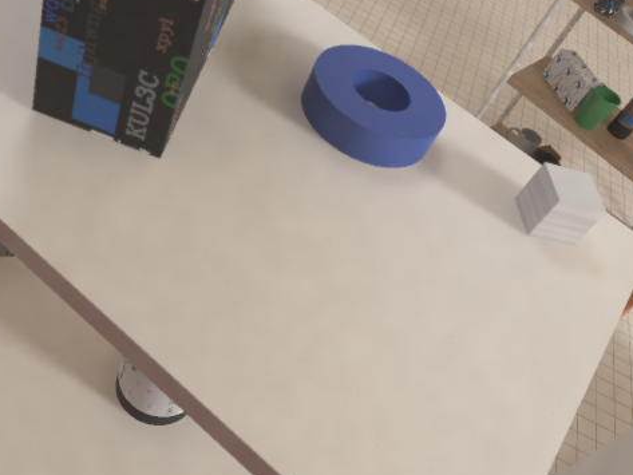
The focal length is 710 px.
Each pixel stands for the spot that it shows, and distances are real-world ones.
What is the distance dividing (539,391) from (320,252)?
0.105 m

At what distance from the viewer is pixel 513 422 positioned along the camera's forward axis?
10.83 inches

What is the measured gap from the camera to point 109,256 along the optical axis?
0.832 feet

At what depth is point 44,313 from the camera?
544 millimetres

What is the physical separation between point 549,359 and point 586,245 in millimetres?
89

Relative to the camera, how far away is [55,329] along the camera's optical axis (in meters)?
0.539

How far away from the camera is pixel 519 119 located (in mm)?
2472

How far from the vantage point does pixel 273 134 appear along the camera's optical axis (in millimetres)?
334

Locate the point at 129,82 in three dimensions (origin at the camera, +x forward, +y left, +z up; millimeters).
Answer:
(270, 73, 60)

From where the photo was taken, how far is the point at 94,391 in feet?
1.701

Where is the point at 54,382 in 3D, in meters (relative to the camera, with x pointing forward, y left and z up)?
(0.511, 0.195, -0.108)

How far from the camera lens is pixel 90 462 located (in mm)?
484

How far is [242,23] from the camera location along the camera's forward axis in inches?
15.23

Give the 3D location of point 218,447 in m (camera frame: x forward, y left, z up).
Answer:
(0.528, 0.074, -0.159)
